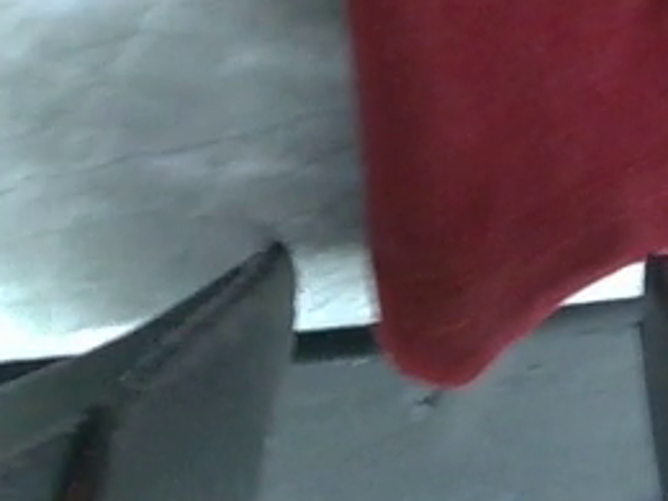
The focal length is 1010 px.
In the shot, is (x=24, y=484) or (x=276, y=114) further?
(x=276, y=114)

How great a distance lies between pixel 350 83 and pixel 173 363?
0.146ft

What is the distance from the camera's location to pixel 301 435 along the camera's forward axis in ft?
0.60

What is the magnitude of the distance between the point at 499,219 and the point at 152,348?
5.8 centimetres

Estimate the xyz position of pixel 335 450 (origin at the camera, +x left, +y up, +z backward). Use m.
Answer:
(-0.001, -0.036, -0.189)

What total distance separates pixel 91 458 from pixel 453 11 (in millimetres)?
66

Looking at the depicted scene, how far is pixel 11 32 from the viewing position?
0.383ft

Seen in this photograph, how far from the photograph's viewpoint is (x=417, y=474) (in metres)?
0.20

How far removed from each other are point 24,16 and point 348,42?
3.7 cm

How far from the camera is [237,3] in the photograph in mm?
118

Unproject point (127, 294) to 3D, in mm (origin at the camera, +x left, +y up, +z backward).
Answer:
(29, -6, -152)

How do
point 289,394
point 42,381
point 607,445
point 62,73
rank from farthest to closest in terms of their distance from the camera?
point 607,445 > point 289,394 > point 62,73 > point 42,381

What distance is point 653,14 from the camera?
126 millimetres

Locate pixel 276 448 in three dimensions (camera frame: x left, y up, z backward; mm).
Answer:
(9, -34, -185)

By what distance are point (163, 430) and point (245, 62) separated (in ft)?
0.15

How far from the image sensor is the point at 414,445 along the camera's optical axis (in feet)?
0.63

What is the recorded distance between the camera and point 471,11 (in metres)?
0.12

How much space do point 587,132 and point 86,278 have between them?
0.240ft

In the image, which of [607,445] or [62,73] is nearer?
[62,73]

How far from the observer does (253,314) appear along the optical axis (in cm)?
13.3

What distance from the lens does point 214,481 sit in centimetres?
11.9

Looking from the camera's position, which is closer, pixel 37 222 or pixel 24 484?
pixel 24 484

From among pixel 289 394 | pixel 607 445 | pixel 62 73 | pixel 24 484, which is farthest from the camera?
pixel 607 445
